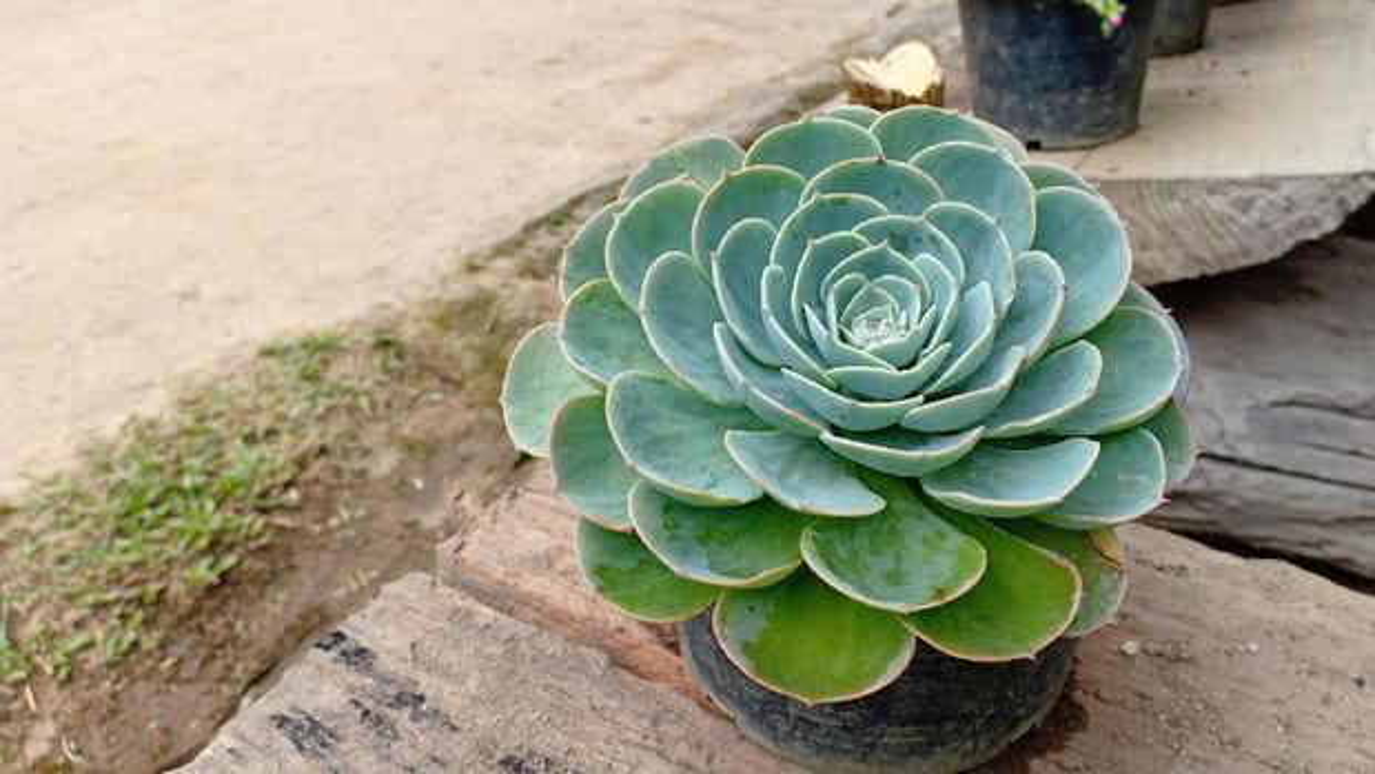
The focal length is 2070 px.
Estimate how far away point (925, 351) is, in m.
0.726
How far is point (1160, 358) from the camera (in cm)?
73.9
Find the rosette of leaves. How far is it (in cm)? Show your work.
Pixel: (857, 400)
Endpoints: (511, 373), (1183, 420)
Span in pixels = √((1183 - 511)² + (420 - 373)²) = 674 px
True span ≈ 24.0 cm
Distance from the camera = focal length × true span / span in pixels = 2070 × 24.0 / 674 = 73.7 cm
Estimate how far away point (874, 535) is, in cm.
72.1
